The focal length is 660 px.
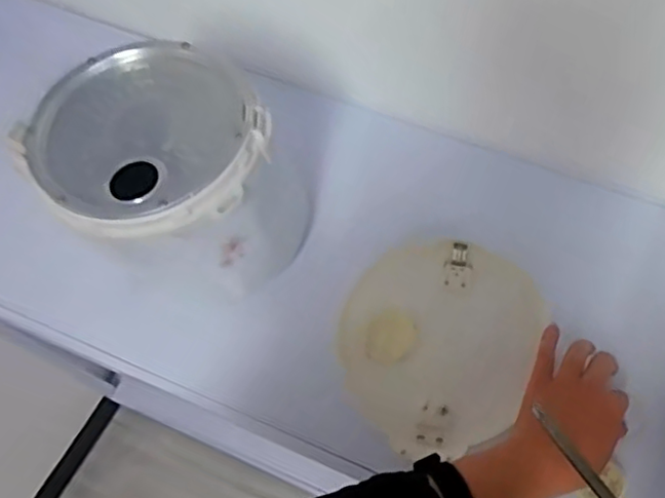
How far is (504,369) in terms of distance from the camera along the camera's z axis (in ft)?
2.025

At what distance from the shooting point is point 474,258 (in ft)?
2.197

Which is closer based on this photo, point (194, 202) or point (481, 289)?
point (194, 202)

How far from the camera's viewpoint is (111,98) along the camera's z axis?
66.3cm

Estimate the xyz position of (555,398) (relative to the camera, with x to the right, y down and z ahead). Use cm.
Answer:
(19.6, 13.2, 54.3)

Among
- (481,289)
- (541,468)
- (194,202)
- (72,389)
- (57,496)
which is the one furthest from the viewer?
(57,496)

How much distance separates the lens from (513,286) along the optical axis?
0.650 metres

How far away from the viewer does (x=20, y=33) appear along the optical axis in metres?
1.182

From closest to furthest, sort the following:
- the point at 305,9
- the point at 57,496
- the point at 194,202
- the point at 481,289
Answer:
1. the point at 194,202
2. the point at 481,289
3. the point at 305,9
4. the point at 57,496

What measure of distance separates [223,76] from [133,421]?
59.75 inches

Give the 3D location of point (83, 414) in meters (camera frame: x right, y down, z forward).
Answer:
(-0.592, 0.415, 1.761)

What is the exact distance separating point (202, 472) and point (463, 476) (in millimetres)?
1622

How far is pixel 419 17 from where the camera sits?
1538 millimetres

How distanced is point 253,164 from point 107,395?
1360 millimetres

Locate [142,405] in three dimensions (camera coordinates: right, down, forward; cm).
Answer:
(-48.3, 41.8, 185.1)

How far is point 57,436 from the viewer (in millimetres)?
1696

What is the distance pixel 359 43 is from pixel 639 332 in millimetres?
1115

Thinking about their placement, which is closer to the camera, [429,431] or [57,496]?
[429,431]

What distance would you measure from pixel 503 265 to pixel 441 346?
0.108m

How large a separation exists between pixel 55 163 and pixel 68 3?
0.694 meters

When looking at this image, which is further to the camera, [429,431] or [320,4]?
[320,4]

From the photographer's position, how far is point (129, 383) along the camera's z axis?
5.871ft

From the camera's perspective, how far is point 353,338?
645mm
